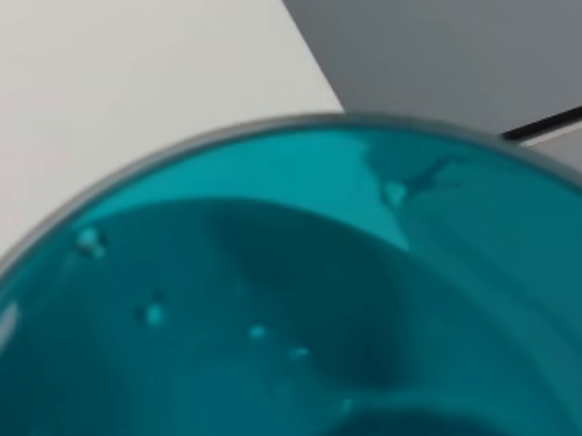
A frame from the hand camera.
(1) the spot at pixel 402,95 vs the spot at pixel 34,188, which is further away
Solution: The spot at pixel 402,95
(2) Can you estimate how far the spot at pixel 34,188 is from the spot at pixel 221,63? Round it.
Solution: 8 centimetres
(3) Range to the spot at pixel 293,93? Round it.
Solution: 35 centimetres
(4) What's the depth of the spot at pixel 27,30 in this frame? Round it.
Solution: 29 centimetres
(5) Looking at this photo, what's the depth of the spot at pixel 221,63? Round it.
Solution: 33 centimetres
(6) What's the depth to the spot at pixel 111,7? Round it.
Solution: 31 centimetres
